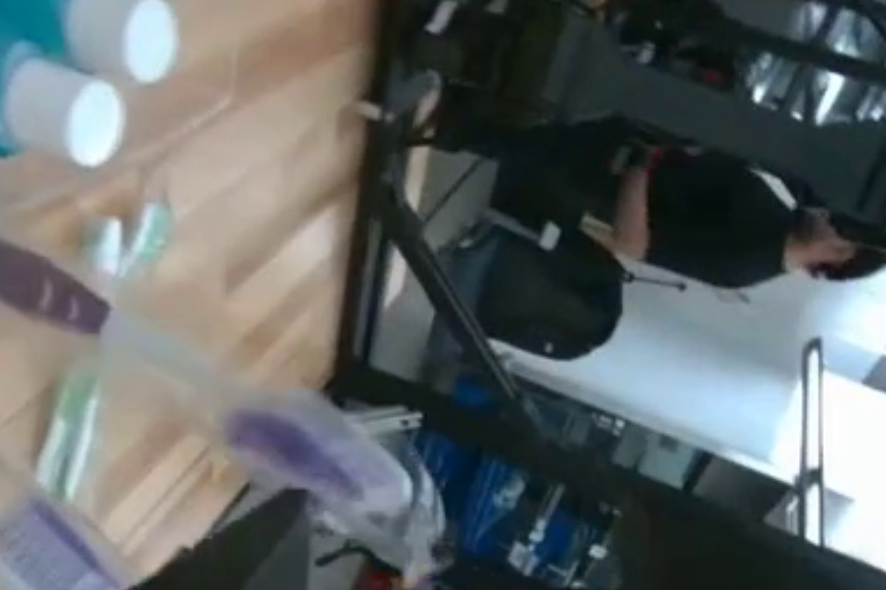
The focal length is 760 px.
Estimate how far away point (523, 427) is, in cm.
75.6
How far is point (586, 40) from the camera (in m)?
0.54
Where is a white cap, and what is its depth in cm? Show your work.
Location: (64, 108)
Opposite edges: (50, 152), (77, 73)
Apparent size = √((77 − 50)² + (152 − 73)²) = 83 px
Actual size ≈ 2.1 cm
Depth = focal length × actual size / apparent size = 760 × 2.1 / 83 = 19.2 cm
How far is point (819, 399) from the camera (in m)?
4.01
